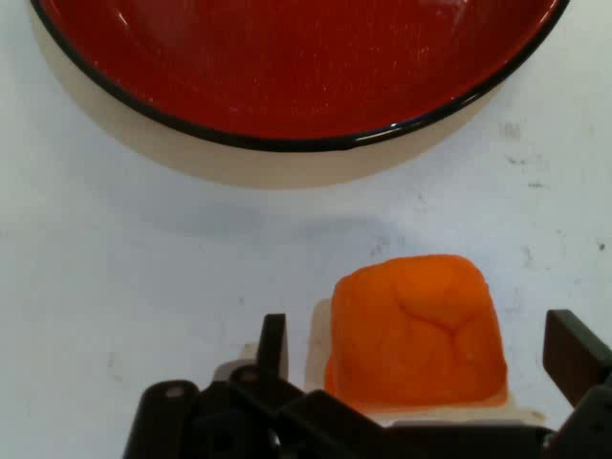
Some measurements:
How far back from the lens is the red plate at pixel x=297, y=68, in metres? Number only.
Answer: 0.266
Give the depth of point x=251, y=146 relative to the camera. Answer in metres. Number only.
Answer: 0.227
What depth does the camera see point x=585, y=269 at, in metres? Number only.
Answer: 0.242
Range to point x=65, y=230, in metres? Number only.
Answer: 0.252
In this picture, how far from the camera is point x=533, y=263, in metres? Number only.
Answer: 0.243
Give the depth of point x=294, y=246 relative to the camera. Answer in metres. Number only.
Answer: 0.248
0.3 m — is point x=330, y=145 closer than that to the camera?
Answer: yes
